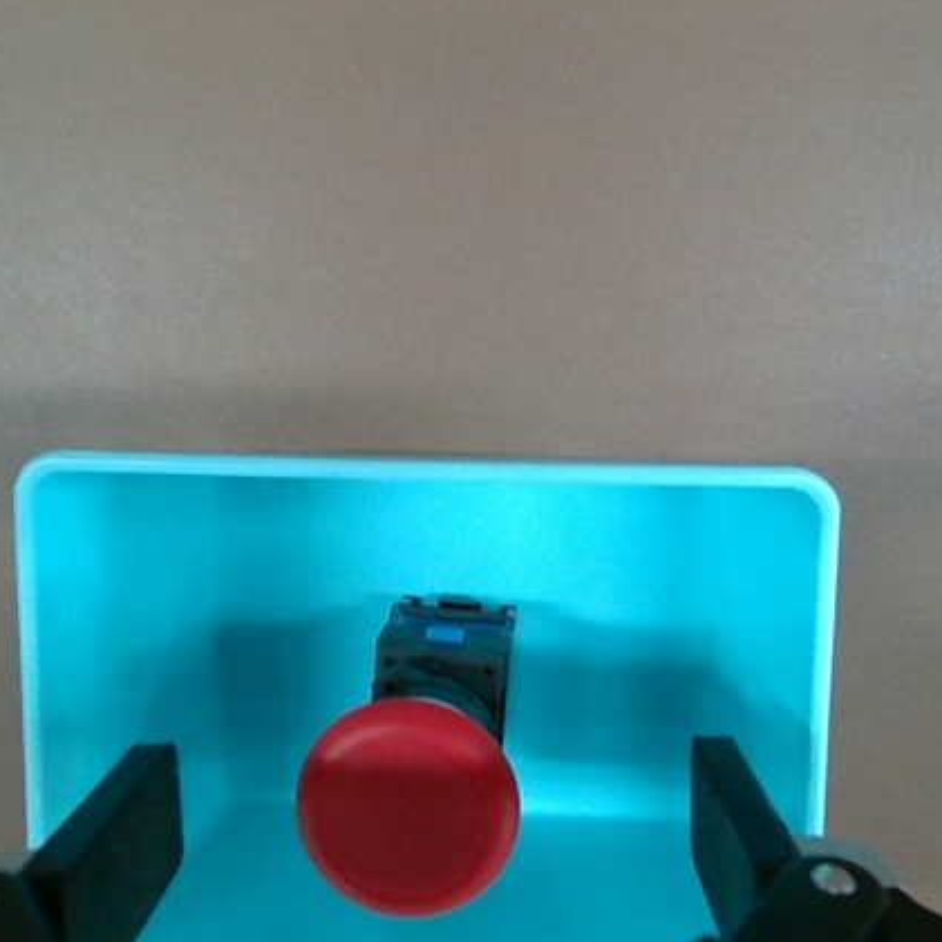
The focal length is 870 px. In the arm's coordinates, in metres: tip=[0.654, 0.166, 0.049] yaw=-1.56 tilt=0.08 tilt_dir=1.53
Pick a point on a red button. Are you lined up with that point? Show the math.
Red button: at (410, 806)
Spot straight below the gripper: (440, 760)
Offset right in the picture: about -0.002 m
Offset up in the picture: about 0.000 m
Picture right, in the arm's axes = (cos(yaw), sin(yaw)) = (cos(-1.56), sin(-1.56)) = (0.011, -1.000)
Picture up, in the arm's axes = (-sin(yaw), cos(yaw)) = (1.000, 0.011)
Move = offset right * picture right + offset up * picture up = -0.002 * (0.011, -1.000) + 0.000 * (1.000, 0.011) = (0.000, 0.002) m
Target = tip + move = (0.654, 0.166) + (0.000, 0.002) = (0.654, 0.168) m
Length of the move = sqrt(0.000^2 + 0.002^2) = 0.002 m
Lined up (within 0.02 m)? 0.002 < 0.02, so yes
